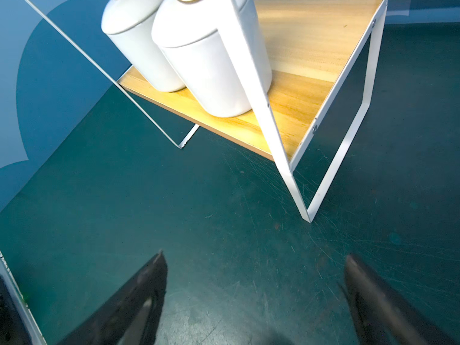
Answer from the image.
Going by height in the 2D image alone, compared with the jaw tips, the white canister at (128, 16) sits higher.
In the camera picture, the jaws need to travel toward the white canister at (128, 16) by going up.
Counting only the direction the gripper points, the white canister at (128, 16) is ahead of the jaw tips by 14.8 cm.
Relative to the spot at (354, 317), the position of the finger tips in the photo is higher.
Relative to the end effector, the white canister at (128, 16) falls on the left.
